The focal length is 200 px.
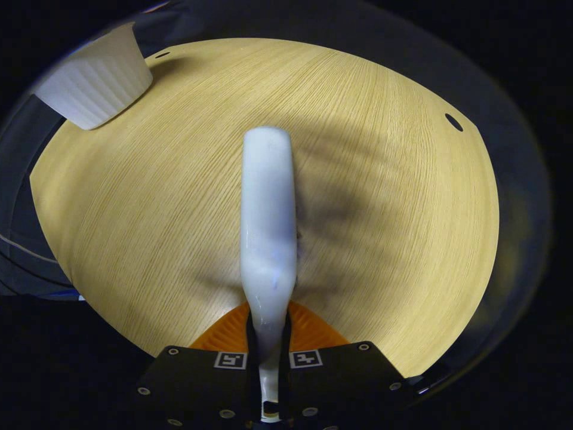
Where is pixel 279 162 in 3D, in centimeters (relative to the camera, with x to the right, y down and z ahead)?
(-0.5, -4.3, 13.3)

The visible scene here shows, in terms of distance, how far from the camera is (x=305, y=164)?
0.576 ft

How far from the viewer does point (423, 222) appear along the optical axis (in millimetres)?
168

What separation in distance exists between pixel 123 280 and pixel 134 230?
0.07 meters

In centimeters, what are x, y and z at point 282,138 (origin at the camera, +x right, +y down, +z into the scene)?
(-0.2, -6.9, 14.0)

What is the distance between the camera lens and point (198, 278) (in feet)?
0.48

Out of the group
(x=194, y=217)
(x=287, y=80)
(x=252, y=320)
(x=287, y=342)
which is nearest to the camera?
(x=287, y=342)

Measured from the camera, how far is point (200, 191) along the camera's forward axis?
165 mm

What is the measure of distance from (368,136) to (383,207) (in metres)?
0.10

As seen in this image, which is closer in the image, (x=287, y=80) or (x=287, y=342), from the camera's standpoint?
(x=287, y=342)

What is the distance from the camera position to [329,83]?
0.684 ft

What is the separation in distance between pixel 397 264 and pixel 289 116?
207 millimetres

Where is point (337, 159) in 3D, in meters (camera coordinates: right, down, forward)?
(0.052, -0.062, 0.179)

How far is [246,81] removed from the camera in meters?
0.20

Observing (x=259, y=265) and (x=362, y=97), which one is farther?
(x=362, y=97)

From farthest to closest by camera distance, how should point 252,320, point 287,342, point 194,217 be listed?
point 194,217
point 252,320
point 287,342

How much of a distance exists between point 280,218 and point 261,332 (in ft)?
0.28

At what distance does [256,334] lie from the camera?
10.1cm

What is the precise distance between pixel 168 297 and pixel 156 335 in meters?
0.06

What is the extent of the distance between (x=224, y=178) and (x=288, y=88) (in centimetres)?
16.9

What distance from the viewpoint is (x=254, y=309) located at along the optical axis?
110 millimetres

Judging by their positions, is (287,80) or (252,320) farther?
(287,80)

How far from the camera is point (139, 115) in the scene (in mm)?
187
